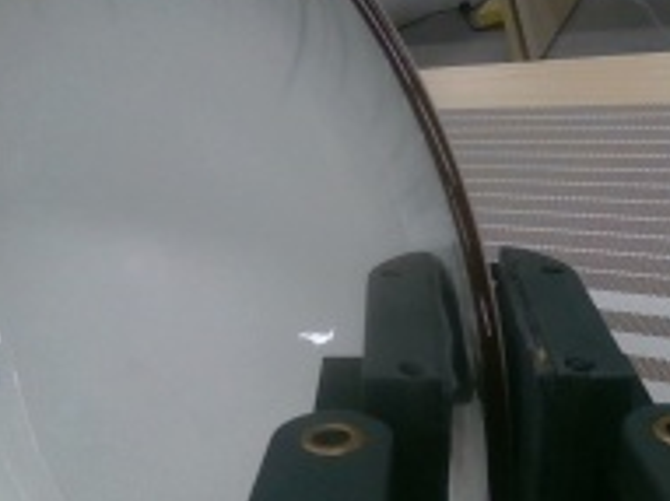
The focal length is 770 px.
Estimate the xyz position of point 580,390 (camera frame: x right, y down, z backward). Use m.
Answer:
(0.023, 0.013, -0.070)

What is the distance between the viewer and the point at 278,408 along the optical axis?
153 mm

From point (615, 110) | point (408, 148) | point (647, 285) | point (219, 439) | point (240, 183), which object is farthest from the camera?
point (615, 110)

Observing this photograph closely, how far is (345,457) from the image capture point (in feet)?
0.21

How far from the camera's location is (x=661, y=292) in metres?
0.32

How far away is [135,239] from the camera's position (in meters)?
0.17

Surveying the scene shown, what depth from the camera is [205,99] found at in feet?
0.46

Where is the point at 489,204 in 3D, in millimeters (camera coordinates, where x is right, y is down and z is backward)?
(85, -25, -414)

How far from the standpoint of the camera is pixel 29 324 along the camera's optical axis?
191 mm

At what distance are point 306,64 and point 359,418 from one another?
63mm

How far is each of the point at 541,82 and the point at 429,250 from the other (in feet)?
1.38

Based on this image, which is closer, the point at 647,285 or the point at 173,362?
the point at 173,362

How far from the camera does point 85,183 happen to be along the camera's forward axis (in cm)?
17.4

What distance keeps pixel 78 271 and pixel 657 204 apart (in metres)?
0.28

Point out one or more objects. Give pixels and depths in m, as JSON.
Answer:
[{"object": "plate", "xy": [128, 236], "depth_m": 0.173}]

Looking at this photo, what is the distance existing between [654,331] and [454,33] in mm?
1984

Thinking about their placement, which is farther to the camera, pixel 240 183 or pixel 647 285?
pixel 647 285

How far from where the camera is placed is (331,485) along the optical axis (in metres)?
0.06
